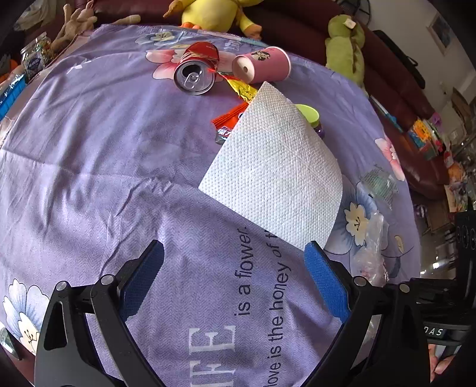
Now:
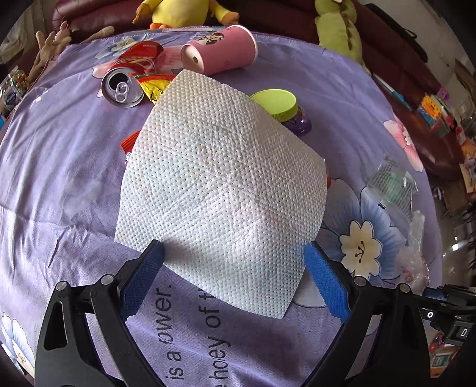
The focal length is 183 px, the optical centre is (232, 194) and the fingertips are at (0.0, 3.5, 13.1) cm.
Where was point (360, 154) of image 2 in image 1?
[356, 160]
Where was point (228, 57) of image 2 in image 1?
[271, 73]
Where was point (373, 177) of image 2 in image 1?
[365, 176]
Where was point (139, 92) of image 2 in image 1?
[205, 84]
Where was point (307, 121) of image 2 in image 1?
[323, 131]
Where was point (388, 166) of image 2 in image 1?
[376, 170]
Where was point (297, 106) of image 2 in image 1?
[318, 120]
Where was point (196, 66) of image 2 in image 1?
[245, 74]
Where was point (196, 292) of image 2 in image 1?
[263, 233]
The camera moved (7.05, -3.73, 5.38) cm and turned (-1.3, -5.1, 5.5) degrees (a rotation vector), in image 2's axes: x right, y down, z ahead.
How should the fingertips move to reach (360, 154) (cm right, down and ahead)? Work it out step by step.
In image 1: (356, 160)
Lens distortion: too large to triangulate
Estimated depth ≈ 19.3 cm
Right of the camera ≈ 16.8 cm
Down from the camera ≈ -5.1 cm
Offset = (right, down, depth) - fingertips = (16.8, -5.1, 19.3) - (0.0, 3.5, 13.1) = (16.8, -8.6, 6.2) cm
Between the fingers? no
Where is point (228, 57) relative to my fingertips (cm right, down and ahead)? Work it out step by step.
In image 1: (271, 73)
Lens distortion: too large to triangulate
Estimated depth ≈ 18.5 cm
Right of the camera ≈ -0.4 cm
Down from the camera ≈ -17.2 cm
Offset = (right, down, depth) - fingertips = (-0.4, -17.2, 18.5) - (0.0, 3.5, 13.1) = (-0.4, -20.7, 5.4) cm
Between the fingers? no
